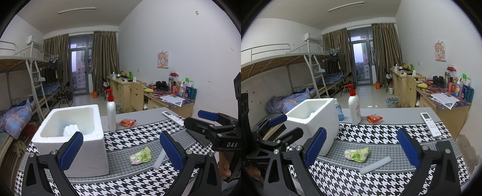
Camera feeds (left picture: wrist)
- Estimate depth: pixel column 172, row 90.
[a] 1139 mm [b] 674 mm
- a
- Estimate depth: the white folded cloth seen at column 70, row 129.
[a] 679 mm [b] 269 mm [c] 427 mm [d] 169 mm
- b
- Estimate depth: pixel column 119, row 80.
[a] 770 mm [b] 1535 mm [c] 1087 mm [d] 2168 mm
- d
- Estimate depth: pixel column 130, row 37.
[a] 2252 mm [b] 3455 mm
- a
